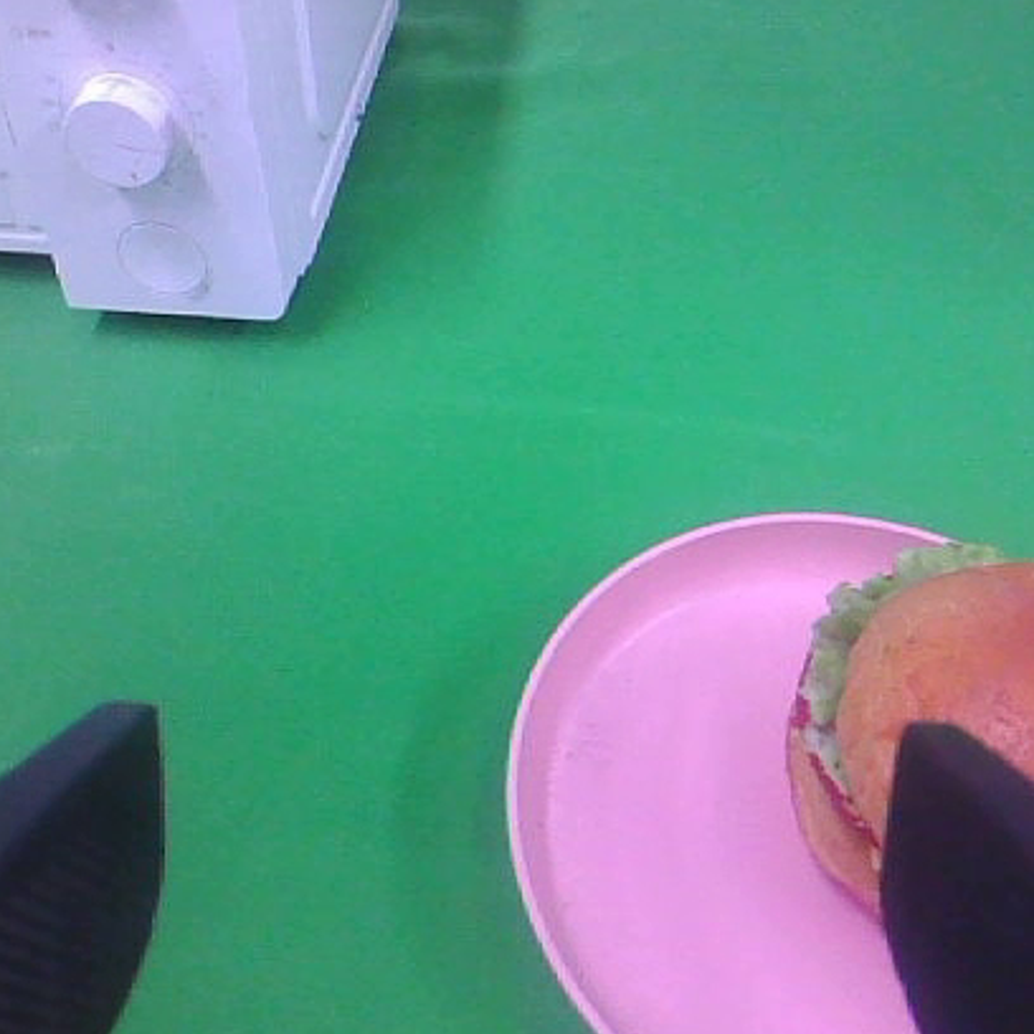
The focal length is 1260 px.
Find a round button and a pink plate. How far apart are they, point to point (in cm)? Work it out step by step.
Round button: at (163, 257), depth ≈ 51.4 cm
Pink plate: at (698, 936), depth ≈ 35.6 cm
Offset across the image ≈ 29.2 cm
Depth offset = 51.4 - 35.6 = 15.8 cm
Straight-line distance = √(offset across the image² + depth offset²) = √(29.2² + 15.8²) = 33.2 cm
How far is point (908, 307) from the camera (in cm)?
56.5
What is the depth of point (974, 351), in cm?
54.5
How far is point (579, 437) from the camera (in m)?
0.506
